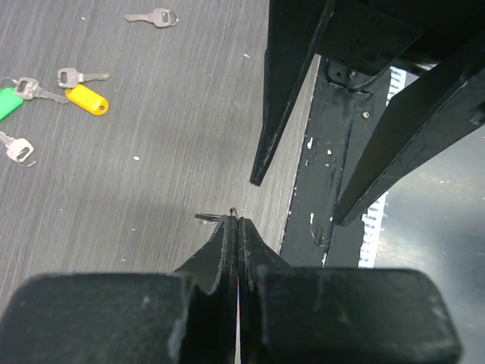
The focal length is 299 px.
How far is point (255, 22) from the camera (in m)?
0.379
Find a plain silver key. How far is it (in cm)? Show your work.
Pixel: (151, 16)
Opposite edges: (125, 18), (177, 18)
Apparent size = 177 - 125 = 52 px
Physical size: about 6.1 cm
Depth = focal length * physical size / apparent size = 299 * 6.1 / 52 = 35.1 cm
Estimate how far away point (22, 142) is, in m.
0.313
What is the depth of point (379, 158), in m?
0.133
